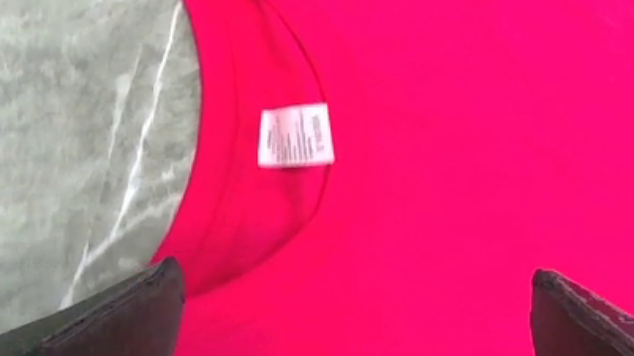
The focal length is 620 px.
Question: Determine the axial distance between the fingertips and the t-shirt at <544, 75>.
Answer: approximately 23.9 centimetres

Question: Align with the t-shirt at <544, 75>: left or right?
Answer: right

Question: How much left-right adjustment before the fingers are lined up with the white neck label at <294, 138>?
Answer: left by 3.5 centimetres

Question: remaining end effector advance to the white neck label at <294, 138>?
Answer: approximately 12.6 centimetres

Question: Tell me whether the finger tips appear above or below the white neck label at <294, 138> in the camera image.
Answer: below

